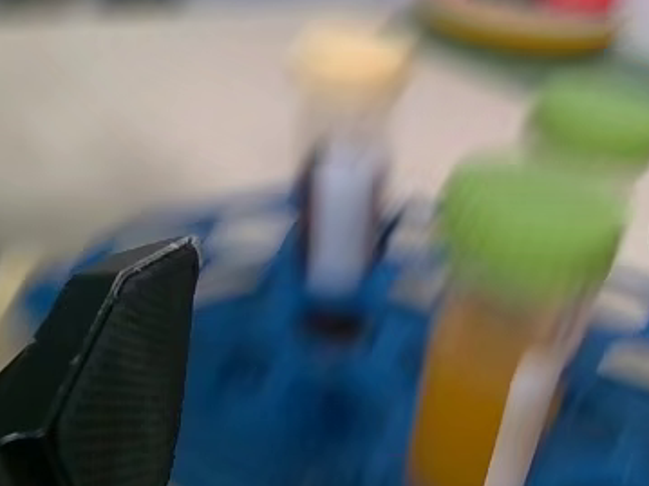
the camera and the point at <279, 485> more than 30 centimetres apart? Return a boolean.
false
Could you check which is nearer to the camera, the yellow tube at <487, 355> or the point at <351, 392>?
the yellow tube at <487, 355>
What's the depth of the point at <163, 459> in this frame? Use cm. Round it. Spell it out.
nine centimetres
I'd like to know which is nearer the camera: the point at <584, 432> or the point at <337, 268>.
the point at <584, 432>
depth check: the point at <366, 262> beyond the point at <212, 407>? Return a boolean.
true
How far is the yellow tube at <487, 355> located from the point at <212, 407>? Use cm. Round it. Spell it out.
eight centimetres
